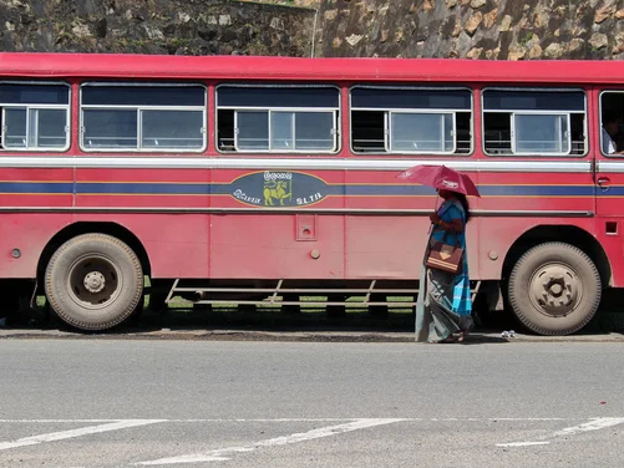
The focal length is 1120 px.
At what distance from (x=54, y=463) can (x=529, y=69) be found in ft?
27.3

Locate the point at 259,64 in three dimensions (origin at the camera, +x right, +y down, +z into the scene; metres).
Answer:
(-0.58, -1.90, 12.52)

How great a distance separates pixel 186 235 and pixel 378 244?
84.3 inches

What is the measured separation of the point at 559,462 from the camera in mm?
6117

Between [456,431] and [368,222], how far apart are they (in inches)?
228

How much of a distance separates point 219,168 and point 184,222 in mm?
712

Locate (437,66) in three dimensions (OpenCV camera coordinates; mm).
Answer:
(1417, -1887, 12620)

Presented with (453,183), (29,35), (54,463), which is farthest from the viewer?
(29,35)

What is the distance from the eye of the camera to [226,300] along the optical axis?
1258cm

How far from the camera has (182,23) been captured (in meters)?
22.5

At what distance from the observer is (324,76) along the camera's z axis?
1257 cm

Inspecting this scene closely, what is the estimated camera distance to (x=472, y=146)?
1263cm

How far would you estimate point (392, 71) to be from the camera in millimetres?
12549

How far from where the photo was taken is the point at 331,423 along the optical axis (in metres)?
7.09

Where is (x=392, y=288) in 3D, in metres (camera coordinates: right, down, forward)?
(0.92, 0.61, 12.70)

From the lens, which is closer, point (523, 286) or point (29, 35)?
point (523, 286)

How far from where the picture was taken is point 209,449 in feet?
20.8

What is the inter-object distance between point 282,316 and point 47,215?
3445 millimetres

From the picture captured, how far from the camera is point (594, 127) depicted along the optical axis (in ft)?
41.7

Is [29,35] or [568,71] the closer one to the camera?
[568,71]

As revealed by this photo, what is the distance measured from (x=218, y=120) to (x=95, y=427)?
6180 mm

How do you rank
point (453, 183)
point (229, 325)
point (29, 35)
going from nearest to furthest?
1. point (453, 183)
2. point (229, 325)
3. point (29, 35)

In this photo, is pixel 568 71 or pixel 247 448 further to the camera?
pixel 568 71
